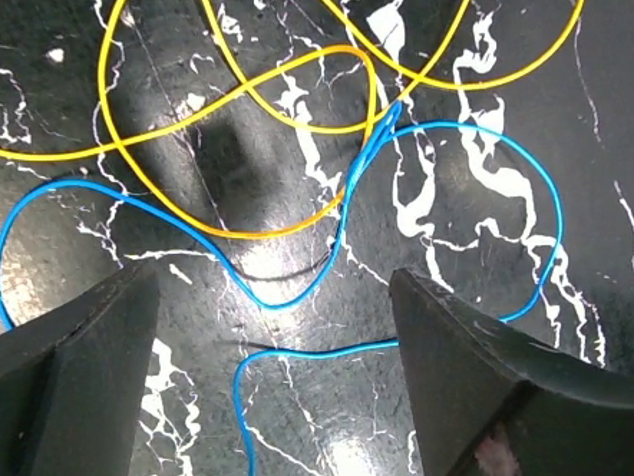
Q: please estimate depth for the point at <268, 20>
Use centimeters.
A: 19.8 cm
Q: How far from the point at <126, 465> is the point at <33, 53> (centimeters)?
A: 13.4 cm
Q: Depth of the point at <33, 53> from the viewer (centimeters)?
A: 17.6 cm
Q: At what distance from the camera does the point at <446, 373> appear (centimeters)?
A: 10.7 cm
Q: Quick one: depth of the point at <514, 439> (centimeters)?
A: 7.7 cm
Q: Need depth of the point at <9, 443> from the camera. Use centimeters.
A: 6.6 cm
